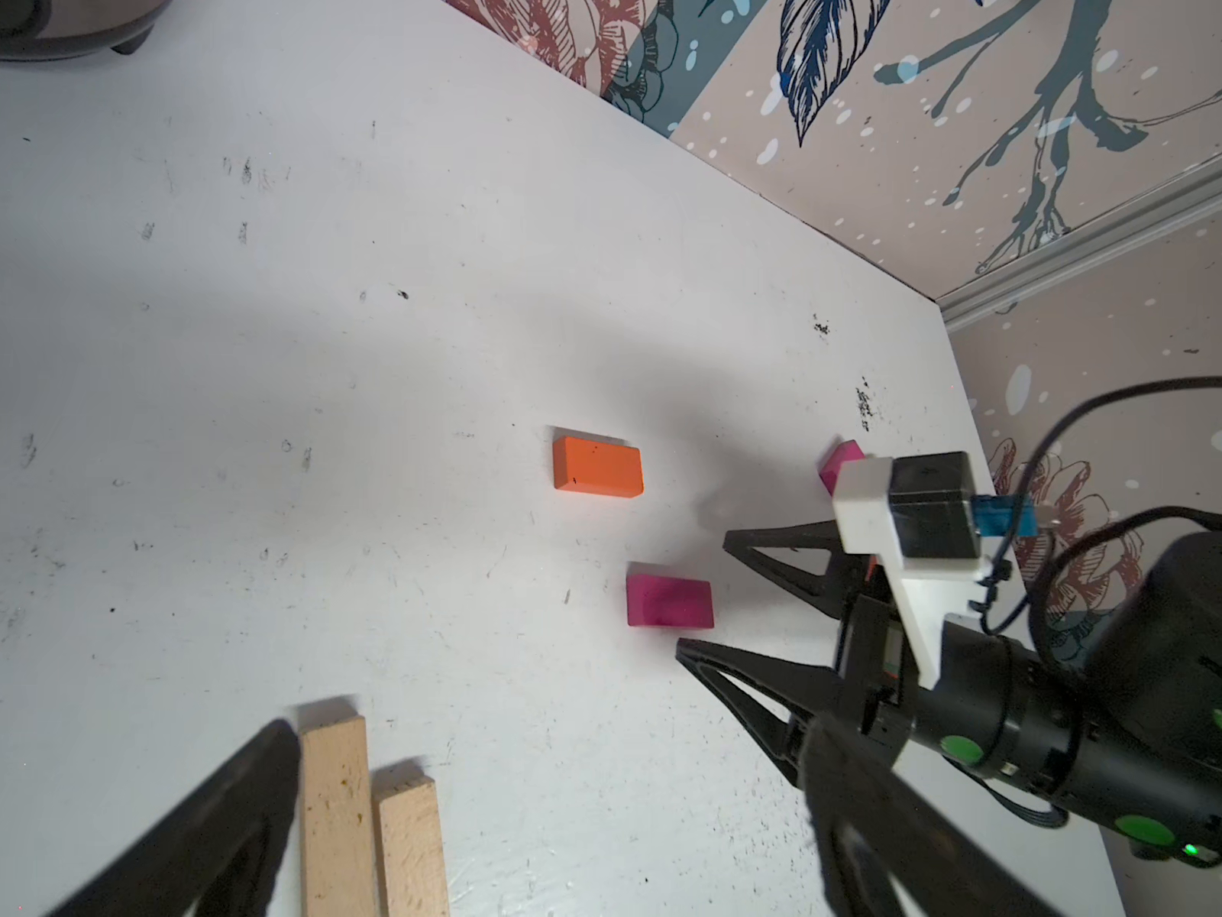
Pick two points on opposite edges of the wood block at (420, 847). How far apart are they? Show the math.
Physical span ≈ 2.4 cm
Opposite edges: (383, 851), (441, 846)
Span in pixels = sqrt((441 - 383)^2 + (851 - 846)^2) = 58 px
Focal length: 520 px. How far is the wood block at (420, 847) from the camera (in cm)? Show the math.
Distance = focal length * physical span / span in pixels = 520 * 2.4 / 58 = 21.5 cm
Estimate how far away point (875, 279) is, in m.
0.677
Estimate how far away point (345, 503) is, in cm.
25.3
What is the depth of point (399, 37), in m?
0.364
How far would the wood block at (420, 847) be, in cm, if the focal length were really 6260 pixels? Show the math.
Distance = focal length * physical span / span in pixels = 6260 * 2.4 / 58 = 259.0 cm
